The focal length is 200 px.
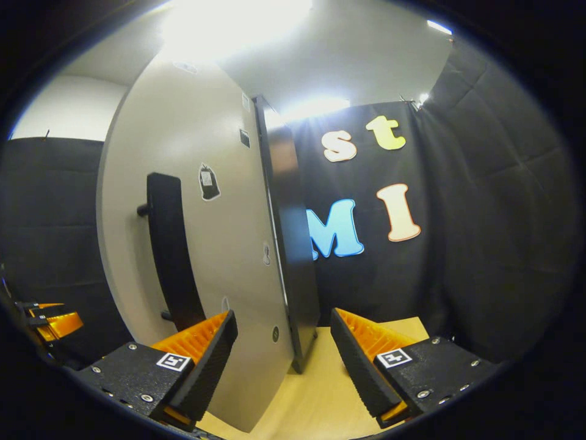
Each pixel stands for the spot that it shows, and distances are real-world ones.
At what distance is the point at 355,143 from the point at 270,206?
77.9cm

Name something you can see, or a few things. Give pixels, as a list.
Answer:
- handle (170, 250)

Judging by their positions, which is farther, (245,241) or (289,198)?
(289,198)

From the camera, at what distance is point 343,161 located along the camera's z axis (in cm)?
92.9

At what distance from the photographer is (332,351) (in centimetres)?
51.3

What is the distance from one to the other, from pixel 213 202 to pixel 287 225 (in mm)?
237

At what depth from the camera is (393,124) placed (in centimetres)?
86.3

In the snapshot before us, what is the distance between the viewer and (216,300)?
0.613 ft

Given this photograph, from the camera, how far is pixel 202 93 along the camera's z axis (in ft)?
0.72

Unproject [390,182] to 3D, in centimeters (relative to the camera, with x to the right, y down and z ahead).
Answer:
(46.0, -20.1, 82.1)

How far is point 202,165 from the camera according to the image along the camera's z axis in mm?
212

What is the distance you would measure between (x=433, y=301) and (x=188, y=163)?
3.310 feet

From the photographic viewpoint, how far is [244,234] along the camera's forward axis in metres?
0.28

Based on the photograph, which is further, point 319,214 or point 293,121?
point 293,121

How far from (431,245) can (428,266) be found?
0.10 m

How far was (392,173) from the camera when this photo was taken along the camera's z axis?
825 mm

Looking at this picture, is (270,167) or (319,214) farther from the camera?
(319,214)

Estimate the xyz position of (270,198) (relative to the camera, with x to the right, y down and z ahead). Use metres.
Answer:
(-0.046, -0.050, 0.403)
